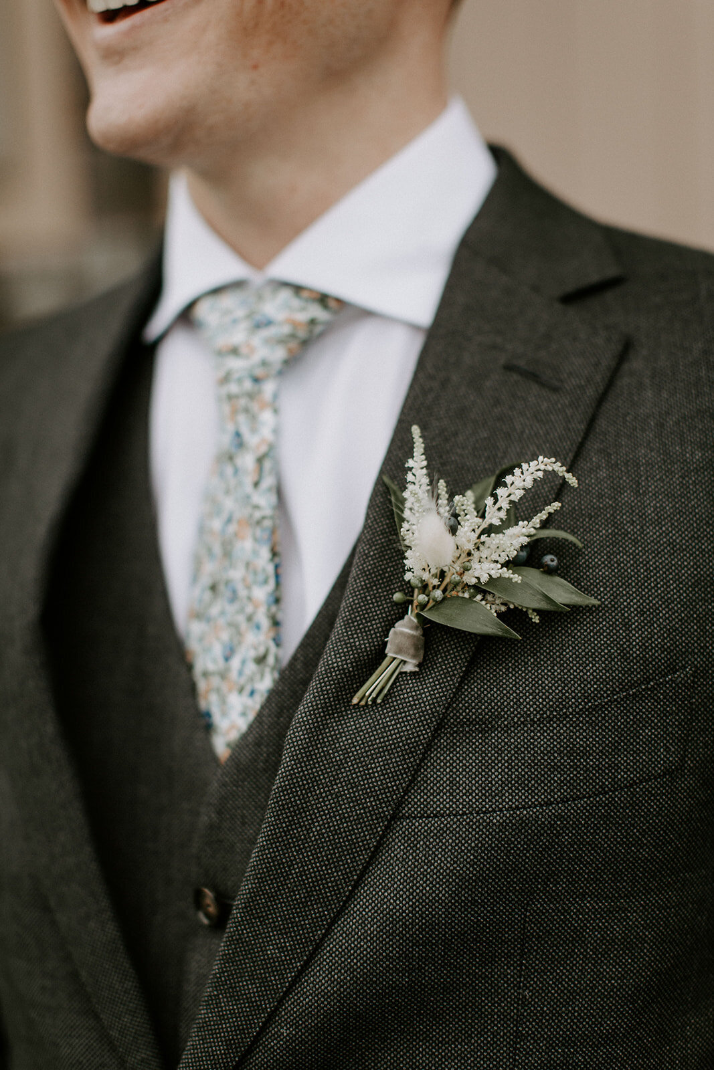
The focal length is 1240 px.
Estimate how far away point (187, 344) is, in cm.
54.3
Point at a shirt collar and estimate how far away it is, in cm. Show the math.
Position in the image: (353, 233)
Edges: (160, 293), (488, 187)
Size in the image = √((488 - 160)² + (293 - 187)²) = 345 px
Real size ≈ 13.7 cm
Depth = focal length · real size / size in the image = 1240 · 13.7 / 345 = 49.2 cm
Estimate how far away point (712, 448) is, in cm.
43.1
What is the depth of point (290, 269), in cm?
49.6
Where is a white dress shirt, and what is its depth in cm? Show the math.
Position in the image: (328, 372)
Edges: (179, 629), (457, 99)
Size in the image = √((457 - 179)² + (629 - 99)²) = 598 px
Real size ≈ 23.9 cm
Depth = focal length · real size / size in the image = 1240 · 23.9 / 598 = 49.6 cm
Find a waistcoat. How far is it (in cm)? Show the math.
Position in the image: (151, 723)
Edges: (130, 354), (178, 1060)
Size in the image = √((178 - 130)² + (1060 - 354)²) = 708 px
Real size ≈ 27.8 cm
Depth = focal length · real size / size in the image = 1240 · 27.8 / 708 = 48.7 cm
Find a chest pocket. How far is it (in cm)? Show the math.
Position in the image: (555, 752)
Edges: (407, 795), (687, 718)
Size in the image = √((687 - 407)² + (795 - 718)²) = 290 px
Real size ≈ 9.6 cm
Depth = focal length · real size / size in the image = 1240 · 9.6 / 290 = 41.0 cm
